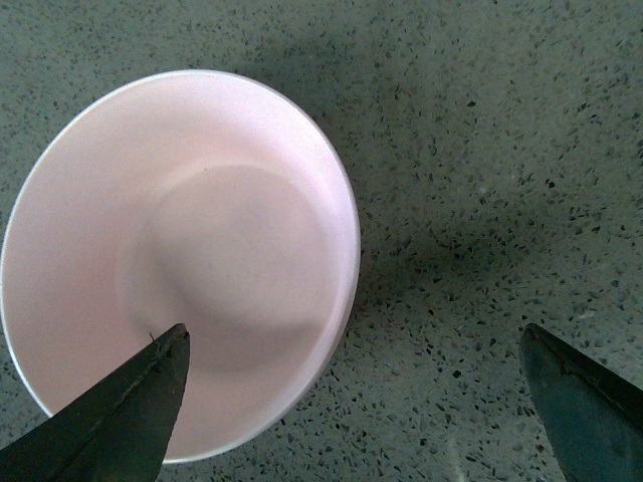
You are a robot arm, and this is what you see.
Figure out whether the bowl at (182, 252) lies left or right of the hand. left
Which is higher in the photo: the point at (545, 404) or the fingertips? the fingertips
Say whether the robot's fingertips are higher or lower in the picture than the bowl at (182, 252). lower
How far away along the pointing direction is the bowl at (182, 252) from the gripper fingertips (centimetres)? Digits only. 6.7
